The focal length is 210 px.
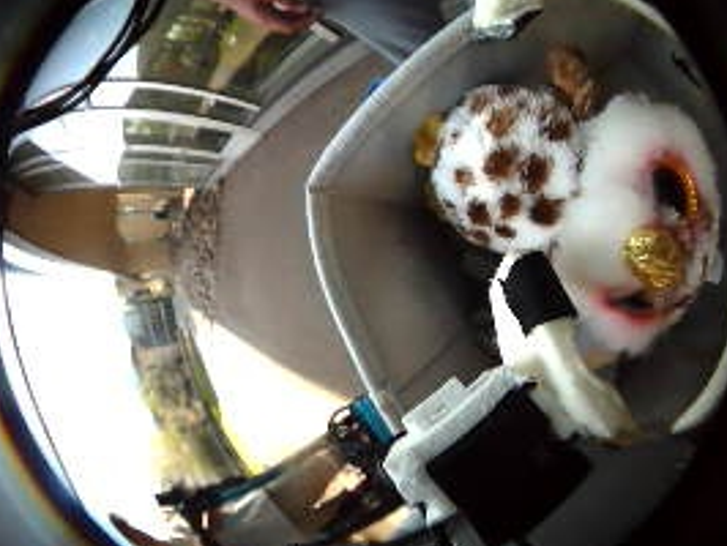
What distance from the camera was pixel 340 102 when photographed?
1208 mm

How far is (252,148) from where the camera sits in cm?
220.3

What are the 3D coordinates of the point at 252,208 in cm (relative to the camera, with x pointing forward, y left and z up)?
(226.3, 135.1, 75.7)

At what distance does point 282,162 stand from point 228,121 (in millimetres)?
1000

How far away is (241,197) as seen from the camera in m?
2.496

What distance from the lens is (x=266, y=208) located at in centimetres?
202.9

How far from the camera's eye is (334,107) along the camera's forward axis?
124.5 cm

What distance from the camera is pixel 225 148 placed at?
2.167 meters

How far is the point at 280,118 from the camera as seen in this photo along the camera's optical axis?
66.62 inches

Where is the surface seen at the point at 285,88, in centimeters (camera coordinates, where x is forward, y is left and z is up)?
(126.9, 67.4, 153.2)

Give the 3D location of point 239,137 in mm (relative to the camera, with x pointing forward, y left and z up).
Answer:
(1973, 1543, 1617)

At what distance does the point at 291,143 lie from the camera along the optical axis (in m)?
1.627

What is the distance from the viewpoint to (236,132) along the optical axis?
72.63 inches
